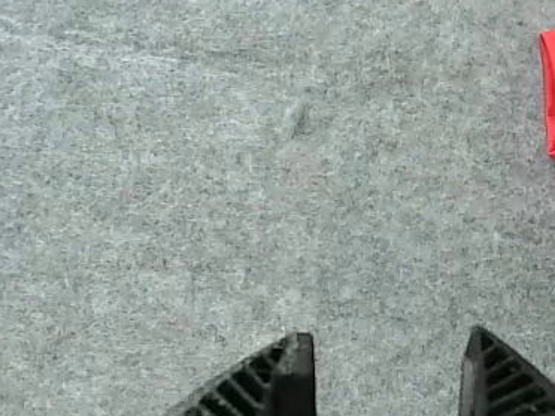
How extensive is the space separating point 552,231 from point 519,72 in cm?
6.8

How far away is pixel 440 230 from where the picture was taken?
26.9 centimetres

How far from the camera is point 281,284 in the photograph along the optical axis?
0.276 m

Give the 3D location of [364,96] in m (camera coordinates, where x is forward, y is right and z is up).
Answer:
(0.287, 0.037, 0.047)

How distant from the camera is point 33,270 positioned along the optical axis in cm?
29.7

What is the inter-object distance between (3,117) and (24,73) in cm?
2.1

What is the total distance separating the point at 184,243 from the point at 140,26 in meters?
0.100

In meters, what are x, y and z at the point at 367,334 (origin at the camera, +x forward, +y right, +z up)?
(0.266, 0.036, -0.050)

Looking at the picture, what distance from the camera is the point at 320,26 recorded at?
0.297 meters

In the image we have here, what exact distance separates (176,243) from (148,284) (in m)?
0.020

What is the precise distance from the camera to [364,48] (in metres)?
0.291

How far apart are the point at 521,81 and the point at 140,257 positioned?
0.572 feet

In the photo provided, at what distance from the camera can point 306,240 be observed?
27.8 cm

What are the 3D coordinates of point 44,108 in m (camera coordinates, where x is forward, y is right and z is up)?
(0.311, -0.101, 0.043)

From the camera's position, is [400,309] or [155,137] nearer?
[400,309]

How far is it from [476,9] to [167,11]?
5.29 inches

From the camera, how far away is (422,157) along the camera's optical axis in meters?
0.276

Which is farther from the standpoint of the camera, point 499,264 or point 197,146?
point 197,146

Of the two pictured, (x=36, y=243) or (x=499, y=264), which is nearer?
(x=499, y=264)

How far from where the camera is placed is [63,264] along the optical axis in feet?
0.969

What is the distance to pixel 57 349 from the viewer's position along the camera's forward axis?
0.946ft
